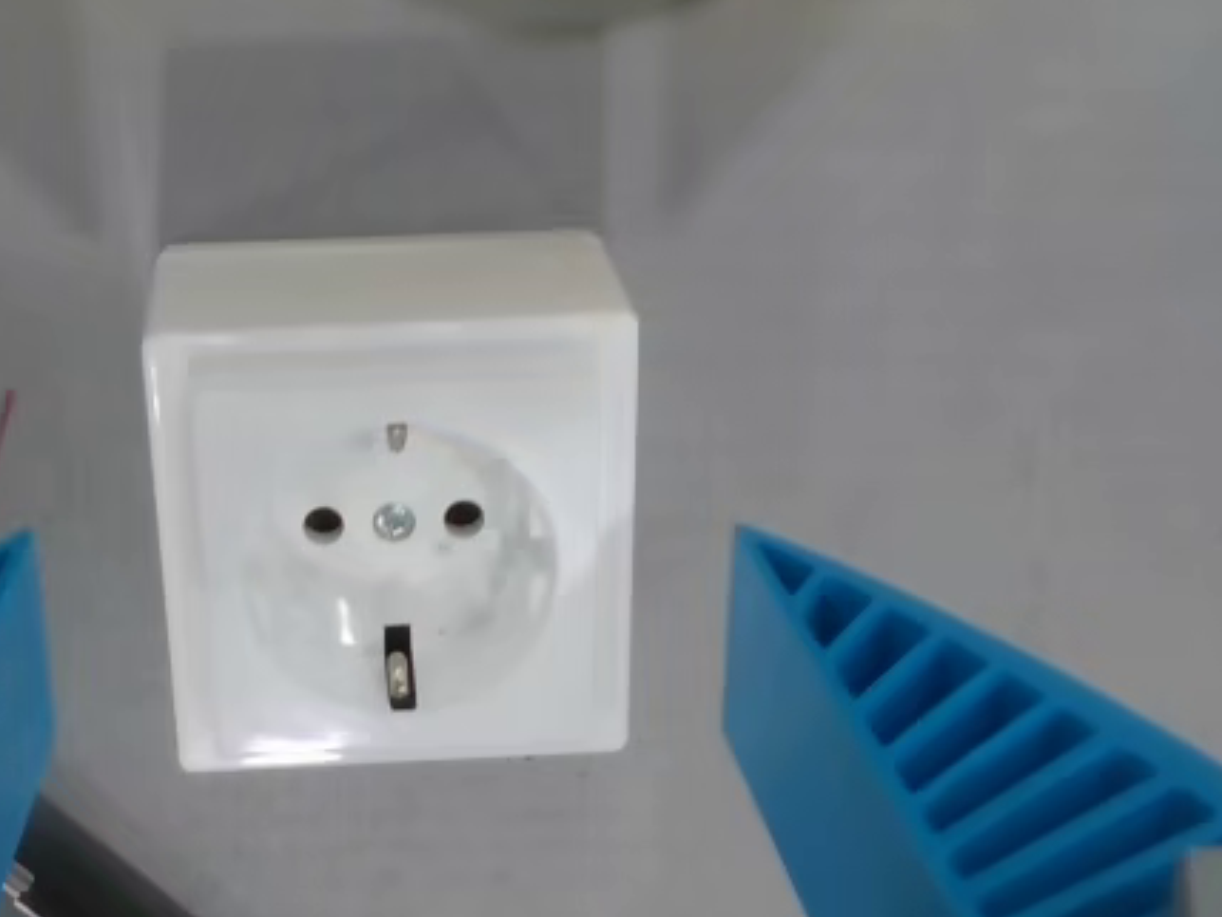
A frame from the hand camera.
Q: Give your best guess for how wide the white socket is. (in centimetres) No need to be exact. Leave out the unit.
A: 6
